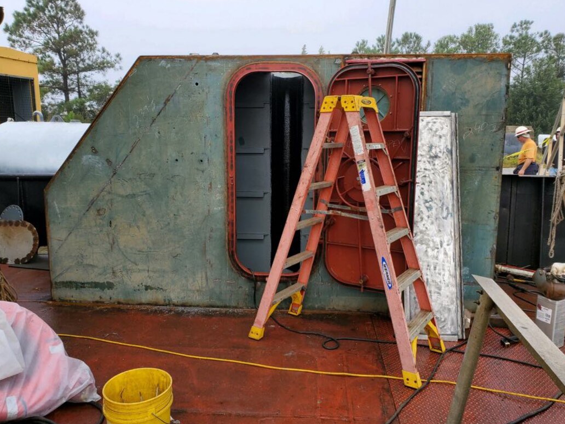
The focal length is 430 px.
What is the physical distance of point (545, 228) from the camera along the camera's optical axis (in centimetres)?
516

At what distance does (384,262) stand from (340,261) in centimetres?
97

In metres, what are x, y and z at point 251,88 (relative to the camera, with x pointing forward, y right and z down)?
(4.51, -0.33, -1.30)

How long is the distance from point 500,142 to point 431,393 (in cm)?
206

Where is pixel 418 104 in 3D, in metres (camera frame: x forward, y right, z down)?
(3.26, 1.03, -0.82)

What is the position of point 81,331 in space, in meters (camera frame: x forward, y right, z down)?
(3.53, -1.66, 0.99)

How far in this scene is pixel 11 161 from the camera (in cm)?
570

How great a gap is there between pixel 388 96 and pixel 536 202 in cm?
303

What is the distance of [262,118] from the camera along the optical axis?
178 inches

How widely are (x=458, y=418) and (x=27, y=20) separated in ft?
90.6

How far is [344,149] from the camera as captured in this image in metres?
3.58

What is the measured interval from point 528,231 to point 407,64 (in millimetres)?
3142

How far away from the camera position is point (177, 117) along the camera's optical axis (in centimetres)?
376

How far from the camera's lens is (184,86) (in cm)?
372

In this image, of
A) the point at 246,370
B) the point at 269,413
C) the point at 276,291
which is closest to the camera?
the point at 269,413

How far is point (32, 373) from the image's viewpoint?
243cm

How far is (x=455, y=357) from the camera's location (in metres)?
3.13

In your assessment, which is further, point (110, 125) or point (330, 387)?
point (110, 125)

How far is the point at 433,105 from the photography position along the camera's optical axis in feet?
11.6

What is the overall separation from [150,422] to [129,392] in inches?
11.5

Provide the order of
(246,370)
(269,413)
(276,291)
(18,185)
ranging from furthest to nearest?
(18,185) > (276,291) > (246,370) > (269,413)

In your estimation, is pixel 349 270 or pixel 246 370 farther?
pixel 349 270
